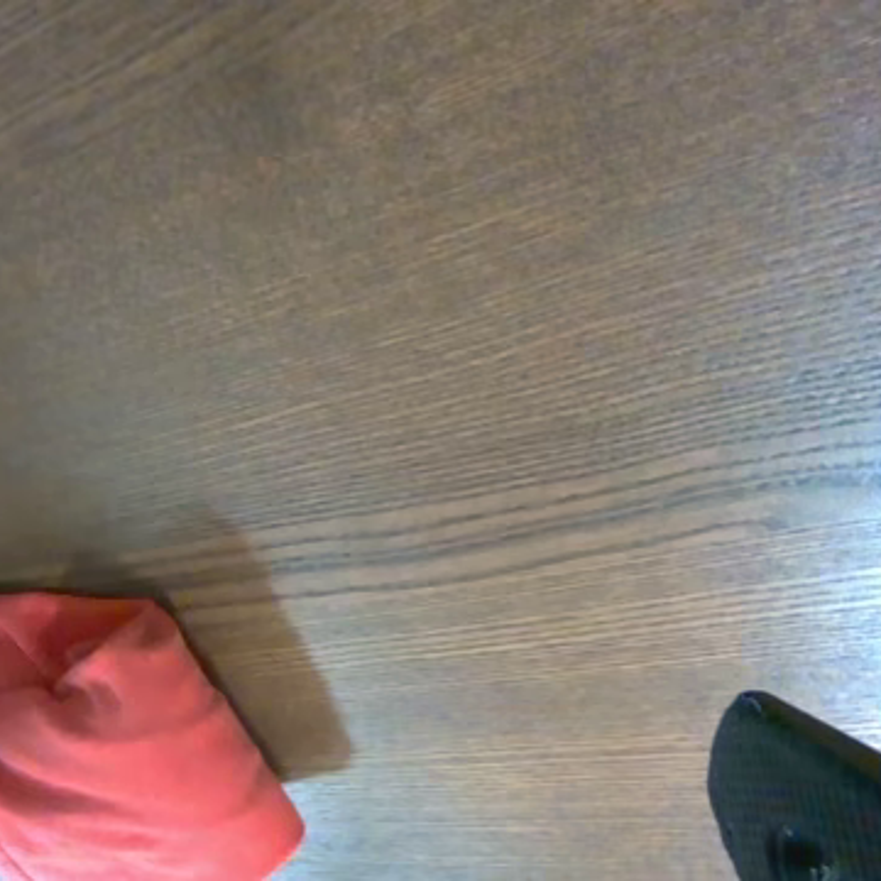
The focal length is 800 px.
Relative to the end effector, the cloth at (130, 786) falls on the left.
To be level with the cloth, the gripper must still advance 131 millimetres.
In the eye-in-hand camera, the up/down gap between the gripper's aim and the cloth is 158 millimetres down.
